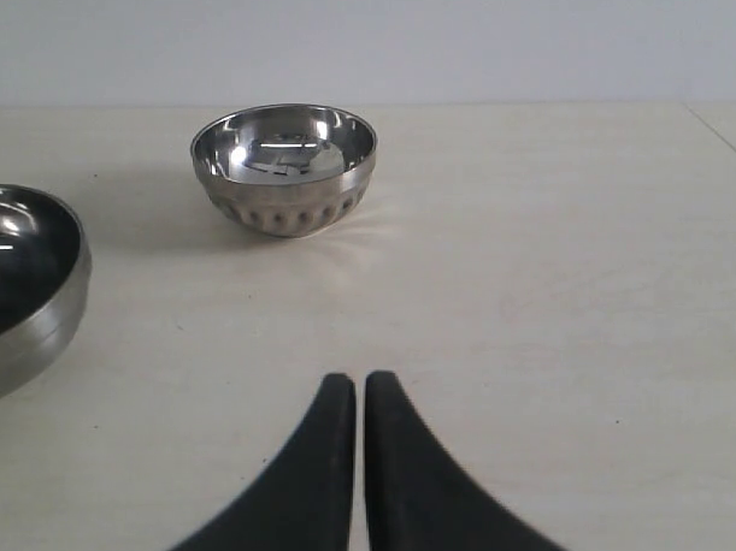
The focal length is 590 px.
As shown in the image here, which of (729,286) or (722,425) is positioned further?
(729,286)

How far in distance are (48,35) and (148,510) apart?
522mm

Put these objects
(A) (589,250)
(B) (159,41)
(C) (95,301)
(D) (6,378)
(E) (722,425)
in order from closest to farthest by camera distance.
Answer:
(D) (6,378) < (E) (722,425) < (C) (95,301) < (A) (589,250) < (B) (159,41)

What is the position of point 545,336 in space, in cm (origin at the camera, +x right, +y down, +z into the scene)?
(11.0, 3.8, 37.1)

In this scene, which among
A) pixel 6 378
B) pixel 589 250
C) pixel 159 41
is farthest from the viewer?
pixel 159 41

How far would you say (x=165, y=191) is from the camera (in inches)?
20.12

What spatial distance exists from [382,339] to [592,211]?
9.05 inches

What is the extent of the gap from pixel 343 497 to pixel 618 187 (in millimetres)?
504

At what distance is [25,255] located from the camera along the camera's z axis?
13.57 inches

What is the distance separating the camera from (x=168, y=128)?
2.006 feet

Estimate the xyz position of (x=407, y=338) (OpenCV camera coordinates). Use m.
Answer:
(0.025, 0.039, 0.370)

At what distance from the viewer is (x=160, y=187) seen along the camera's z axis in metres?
0.516

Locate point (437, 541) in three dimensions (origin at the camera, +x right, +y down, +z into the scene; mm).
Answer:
(7, 28, 64)

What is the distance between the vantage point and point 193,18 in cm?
59.2

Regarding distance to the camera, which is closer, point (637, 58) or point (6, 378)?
point (6, 378)

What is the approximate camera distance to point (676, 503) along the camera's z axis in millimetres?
284

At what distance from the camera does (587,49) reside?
627 mm

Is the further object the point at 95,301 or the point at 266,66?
the point at 266,66

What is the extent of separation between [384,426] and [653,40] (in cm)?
66.5

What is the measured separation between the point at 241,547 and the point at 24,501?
0.916 ft

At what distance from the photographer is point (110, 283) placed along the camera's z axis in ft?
1.355

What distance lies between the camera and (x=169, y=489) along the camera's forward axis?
290 mm

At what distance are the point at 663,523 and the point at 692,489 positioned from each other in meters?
0.027
